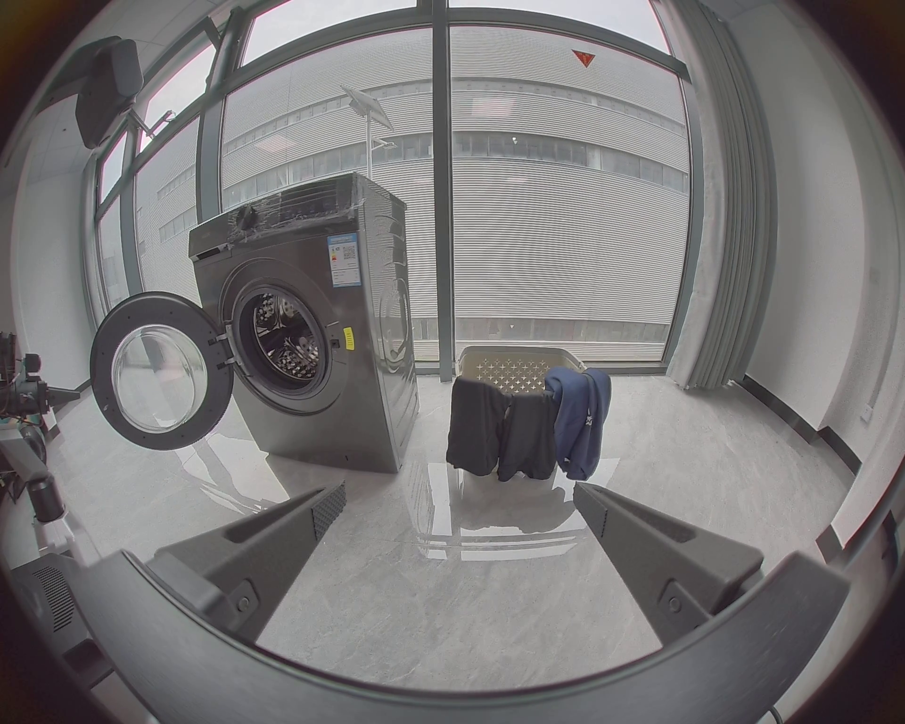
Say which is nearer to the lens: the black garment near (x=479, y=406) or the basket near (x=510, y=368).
The black garment
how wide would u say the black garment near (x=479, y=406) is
13.9 cm
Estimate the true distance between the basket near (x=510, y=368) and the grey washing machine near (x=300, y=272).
69.7 cm
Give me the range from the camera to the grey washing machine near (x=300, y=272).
47.9 cm
